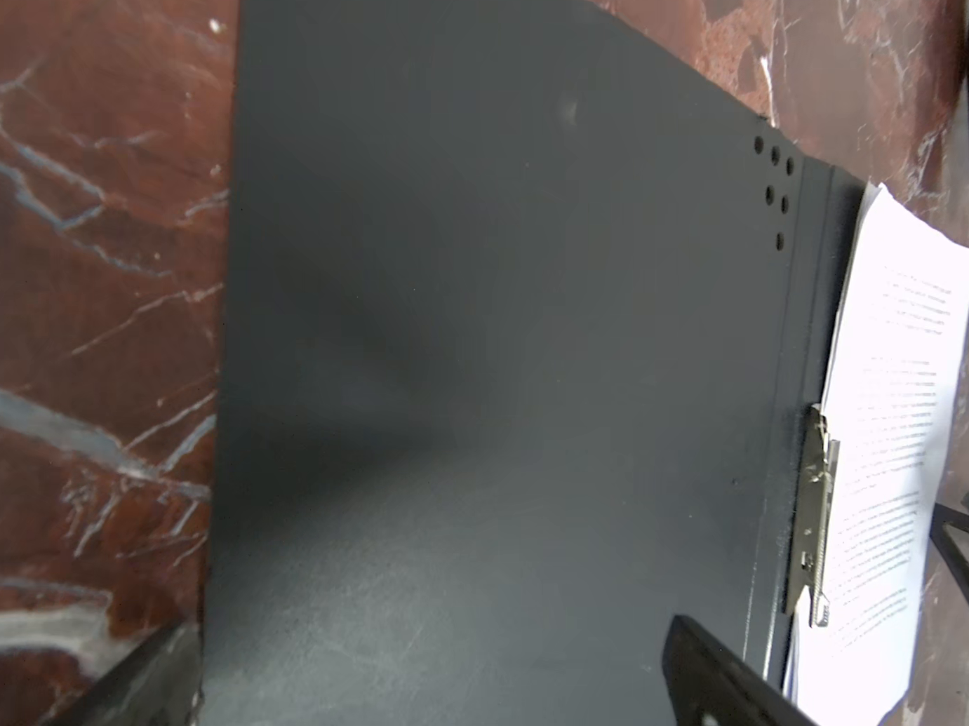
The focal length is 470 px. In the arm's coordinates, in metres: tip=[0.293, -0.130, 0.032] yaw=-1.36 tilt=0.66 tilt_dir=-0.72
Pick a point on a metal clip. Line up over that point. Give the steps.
Metal clip: pixel (821, 451)
Spot straight below the gripper: (371, 592)
Gap right in the picture ~ 0.233 m
Gap up in the picture ~ 0.003 m
Picture right, in the arm's axes = (cos(yaw), sin(yaw)) = (cos(-1.36), sin(-1.36)) = (0.209, -0.978)
Picture up, in the arm's axes = (-sin(yaw), cos(yaw)) = (0.978, 0.209)
Move = gap right * picture right + gap up * picture up = 0.233 * (0.209, -0.978) + 0.003 * (0.978, 0.209) = (0.052, -0.227) m
Target = tip + move = (0.293, -0.130) + (0.052, -0.227) = (0.345, -0.357) m
Distance to move = sqrt(0.052**2 + (-0.227)**2) = 0.233 m
Lined up to begin with (within 0.02 m)? 0.233 >= 0.02, so no
